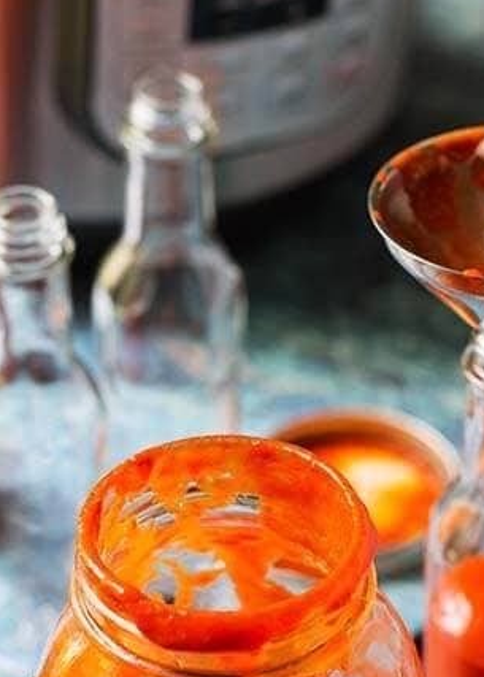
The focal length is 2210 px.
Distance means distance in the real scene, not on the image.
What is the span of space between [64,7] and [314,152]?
19 cm

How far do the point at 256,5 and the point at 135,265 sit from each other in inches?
5.9

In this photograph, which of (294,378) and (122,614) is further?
(294,378)

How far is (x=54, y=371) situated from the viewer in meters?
1.03

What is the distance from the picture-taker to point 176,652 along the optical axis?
2.36 ft

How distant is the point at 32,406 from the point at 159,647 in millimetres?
344

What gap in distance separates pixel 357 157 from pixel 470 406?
483 millimetres

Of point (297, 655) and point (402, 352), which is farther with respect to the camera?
point (402, 352)

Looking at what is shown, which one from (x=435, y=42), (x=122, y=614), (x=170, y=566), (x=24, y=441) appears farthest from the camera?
(x=435, y=42)

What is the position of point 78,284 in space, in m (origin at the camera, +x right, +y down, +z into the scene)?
(-0.09, -0.03, 1.25)

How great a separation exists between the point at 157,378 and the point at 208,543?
0.37 meters

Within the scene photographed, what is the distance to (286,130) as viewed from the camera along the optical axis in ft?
3.96

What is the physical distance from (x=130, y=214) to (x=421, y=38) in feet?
1.41

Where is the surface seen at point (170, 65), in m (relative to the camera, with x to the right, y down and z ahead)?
(-0.04, -0.14, 1.14)

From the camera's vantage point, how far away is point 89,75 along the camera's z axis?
1.14m

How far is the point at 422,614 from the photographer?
3.41 feet

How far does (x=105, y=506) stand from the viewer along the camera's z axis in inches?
30.1

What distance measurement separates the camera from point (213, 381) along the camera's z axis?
1176mm

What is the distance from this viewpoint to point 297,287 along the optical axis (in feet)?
4.14

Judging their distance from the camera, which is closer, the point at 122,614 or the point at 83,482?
the point at 122,614

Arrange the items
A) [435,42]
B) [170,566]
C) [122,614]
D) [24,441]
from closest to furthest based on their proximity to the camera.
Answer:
[122,614] < [170,566] < [24,441] < [435,42]

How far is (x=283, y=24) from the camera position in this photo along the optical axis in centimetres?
117

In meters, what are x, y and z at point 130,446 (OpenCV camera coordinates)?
(-0.06, 0.06, 1.16)
